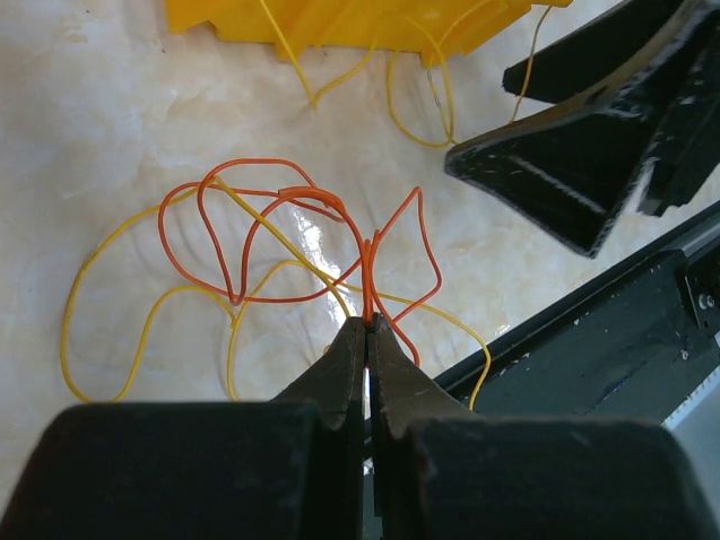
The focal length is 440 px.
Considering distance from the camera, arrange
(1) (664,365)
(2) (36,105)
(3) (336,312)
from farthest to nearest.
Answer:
1. (1) (664,365)
2. (3) (336,312)
3. (2) (36,105)

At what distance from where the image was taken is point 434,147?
0.872 ft

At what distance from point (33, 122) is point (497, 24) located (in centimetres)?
21.2

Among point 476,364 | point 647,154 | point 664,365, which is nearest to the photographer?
point 647,154

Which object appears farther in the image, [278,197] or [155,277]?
[278,197]

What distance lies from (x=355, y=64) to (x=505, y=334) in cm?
18.9

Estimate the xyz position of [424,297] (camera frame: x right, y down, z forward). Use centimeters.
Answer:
(3.8, 1.6, 25.8)

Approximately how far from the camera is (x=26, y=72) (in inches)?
6.99

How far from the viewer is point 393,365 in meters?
0.099

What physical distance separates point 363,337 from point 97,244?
0.132 meters

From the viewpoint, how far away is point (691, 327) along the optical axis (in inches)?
14.59

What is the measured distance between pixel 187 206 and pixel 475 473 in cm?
19.8

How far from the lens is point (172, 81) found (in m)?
0.202

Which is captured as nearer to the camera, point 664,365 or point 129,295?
point 129,295

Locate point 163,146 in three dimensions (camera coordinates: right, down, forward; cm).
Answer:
(-8.9, -5.6, 19.9)

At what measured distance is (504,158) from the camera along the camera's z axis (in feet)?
0.617

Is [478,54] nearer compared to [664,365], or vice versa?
[478,54]

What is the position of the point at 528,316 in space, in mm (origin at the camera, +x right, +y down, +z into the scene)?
(114, 32, 296)

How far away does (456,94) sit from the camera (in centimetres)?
27.5

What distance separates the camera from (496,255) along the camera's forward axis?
0.936ft

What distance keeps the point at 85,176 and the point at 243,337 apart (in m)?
0.097

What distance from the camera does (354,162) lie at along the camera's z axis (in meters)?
0.242

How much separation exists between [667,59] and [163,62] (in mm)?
196
